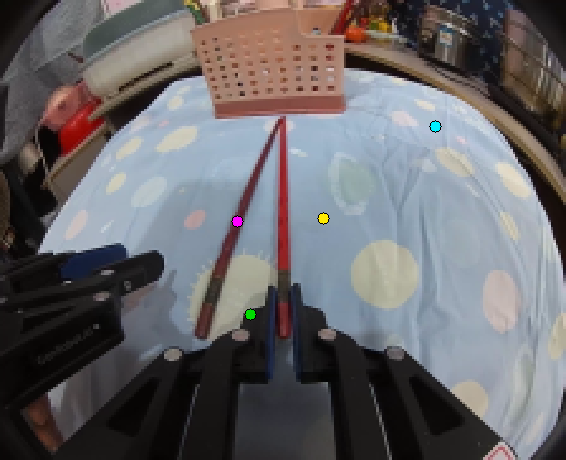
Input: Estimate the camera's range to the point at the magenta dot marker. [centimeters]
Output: Approx. 15.6 cm.
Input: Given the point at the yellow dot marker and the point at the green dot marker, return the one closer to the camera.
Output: The point at the green dot marker.
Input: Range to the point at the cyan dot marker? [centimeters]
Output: Approx. 21.1 cm.
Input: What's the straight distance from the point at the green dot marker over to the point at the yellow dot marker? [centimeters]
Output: Approx. 8.9 cm.
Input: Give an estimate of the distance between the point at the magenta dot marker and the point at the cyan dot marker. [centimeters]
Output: Approx. 27.4 cm.
